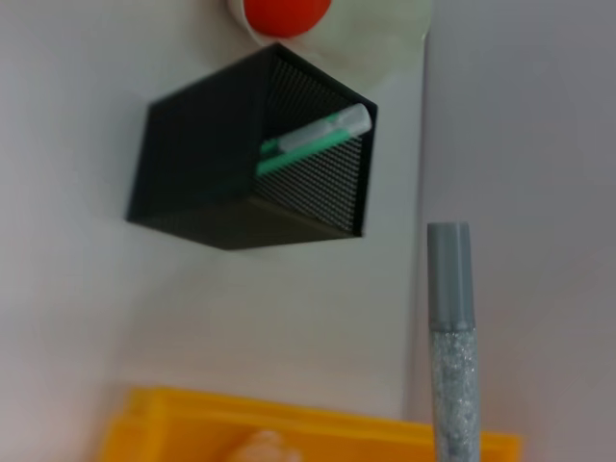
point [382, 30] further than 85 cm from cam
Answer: nope
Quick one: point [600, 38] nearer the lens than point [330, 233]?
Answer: nope
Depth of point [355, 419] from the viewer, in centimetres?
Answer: 25.8 cm, roughly.
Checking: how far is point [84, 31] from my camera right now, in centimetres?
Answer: 31.1 cm, roughly.
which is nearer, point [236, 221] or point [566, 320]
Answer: Point [236, 221] is closest.
